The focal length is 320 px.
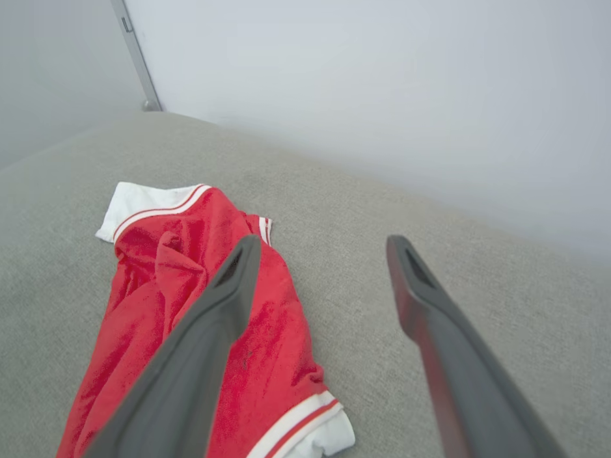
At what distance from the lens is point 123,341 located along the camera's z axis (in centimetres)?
24.6

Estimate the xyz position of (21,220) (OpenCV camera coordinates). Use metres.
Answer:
(-0.362, -0.011, 0.405)

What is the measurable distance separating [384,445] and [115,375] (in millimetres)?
194

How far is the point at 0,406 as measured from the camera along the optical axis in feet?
0.836

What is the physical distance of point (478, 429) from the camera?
54mm

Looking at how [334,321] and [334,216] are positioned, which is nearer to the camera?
[334,321]

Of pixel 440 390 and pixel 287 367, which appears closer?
pixel 440 390

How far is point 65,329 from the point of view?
292mm

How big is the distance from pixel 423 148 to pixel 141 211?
450mm

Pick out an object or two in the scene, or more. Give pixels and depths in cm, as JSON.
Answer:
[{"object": "grey metal post", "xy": [133, 54], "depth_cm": 87.3}]

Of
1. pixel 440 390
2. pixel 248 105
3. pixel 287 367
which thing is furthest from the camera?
pixel 248 105

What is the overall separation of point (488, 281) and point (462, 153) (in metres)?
0.276

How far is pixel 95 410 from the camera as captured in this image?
0.209 meters

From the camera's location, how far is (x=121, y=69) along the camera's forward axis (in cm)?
86.4

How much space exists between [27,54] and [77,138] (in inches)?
12.71

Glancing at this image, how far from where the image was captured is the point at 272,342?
0.236m

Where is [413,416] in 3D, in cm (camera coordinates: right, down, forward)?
(7.9, 13.7, 22.5)

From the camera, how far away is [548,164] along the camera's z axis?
440 mm
